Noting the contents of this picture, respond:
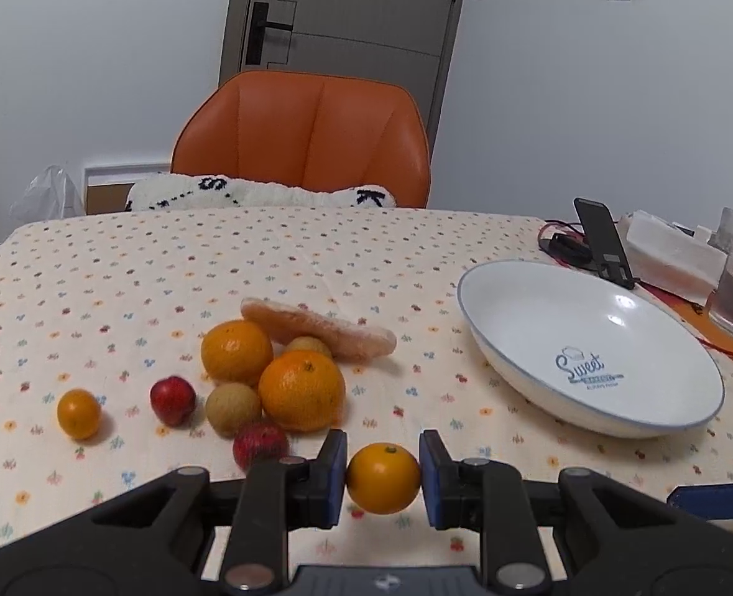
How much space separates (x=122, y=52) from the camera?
1.288m

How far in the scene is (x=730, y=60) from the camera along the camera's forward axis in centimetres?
67.3

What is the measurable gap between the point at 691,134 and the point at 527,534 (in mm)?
1112

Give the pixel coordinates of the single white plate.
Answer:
(658, 413)

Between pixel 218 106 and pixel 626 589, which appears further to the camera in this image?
pixel 218 106

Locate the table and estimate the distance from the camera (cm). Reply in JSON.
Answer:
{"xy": [141, 263], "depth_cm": 36.3}

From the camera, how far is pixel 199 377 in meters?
0.248

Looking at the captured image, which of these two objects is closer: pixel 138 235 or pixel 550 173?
pixel 138 235

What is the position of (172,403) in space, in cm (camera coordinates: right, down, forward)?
(-9.3, 4.9, 20.4)

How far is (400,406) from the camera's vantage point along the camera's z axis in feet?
0.826

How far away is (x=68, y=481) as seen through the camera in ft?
0.547

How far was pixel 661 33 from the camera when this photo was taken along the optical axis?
0.829m

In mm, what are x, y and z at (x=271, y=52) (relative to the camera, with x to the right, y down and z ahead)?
(-349, -891, 1485)

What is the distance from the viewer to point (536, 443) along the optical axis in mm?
236

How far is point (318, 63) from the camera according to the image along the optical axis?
1.566 meters

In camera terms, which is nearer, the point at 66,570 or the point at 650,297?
the point at 66,570

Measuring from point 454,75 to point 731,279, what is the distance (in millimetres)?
1538

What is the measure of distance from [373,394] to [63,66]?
1.691 metres

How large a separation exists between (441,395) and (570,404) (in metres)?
0.079
